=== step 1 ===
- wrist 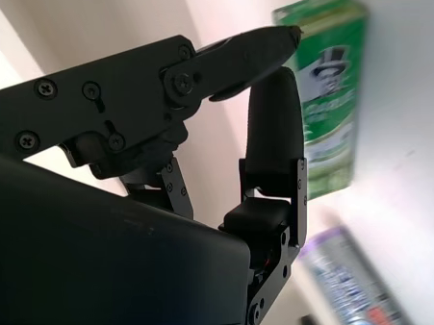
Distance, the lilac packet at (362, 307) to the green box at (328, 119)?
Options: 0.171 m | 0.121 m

0.171 m

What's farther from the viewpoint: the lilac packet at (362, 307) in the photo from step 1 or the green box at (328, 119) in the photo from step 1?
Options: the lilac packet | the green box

the lilac packet

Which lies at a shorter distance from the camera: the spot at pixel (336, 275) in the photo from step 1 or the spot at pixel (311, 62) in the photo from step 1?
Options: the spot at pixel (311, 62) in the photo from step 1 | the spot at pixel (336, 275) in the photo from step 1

the spot at pixel (311, 62) in the photo from step 1

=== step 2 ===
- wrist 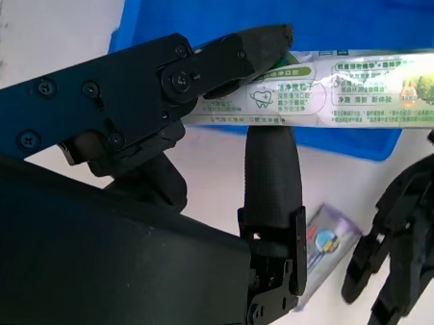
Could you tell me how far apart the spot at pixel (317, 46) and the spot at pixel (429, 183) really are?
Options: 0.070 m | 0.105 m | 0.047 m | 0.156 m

0.156 m

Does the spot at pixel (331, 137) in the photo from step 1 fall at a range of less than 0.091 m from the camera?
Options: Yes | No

No

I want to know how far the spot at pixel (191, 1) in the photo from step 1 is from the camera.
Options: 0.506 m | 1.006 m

0.506 m

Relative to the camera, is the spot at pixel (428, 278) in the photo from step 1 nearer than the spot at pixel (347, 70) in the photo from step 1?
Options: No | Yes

No

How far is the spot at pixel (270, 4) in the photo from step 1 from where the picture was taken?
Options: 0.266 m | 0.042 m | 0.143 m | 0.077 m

0.266 m

